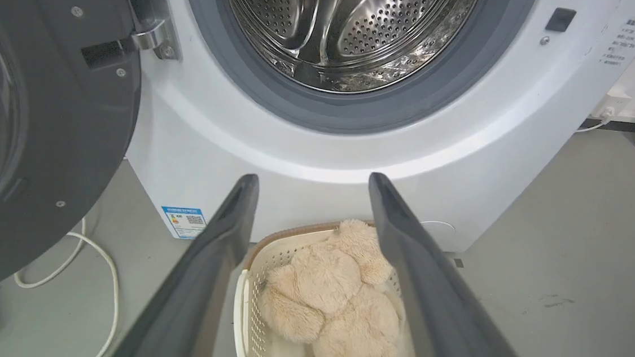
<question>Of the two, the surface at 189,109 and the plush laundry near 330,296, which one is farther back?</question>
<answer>the plush laundry near 330,296</answer>
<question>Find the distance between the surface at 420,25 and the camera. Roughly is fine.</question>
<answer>0.61 m</answer>
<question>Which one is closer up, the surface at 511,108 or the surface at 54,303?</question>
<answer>the surface at 511,108</answer>
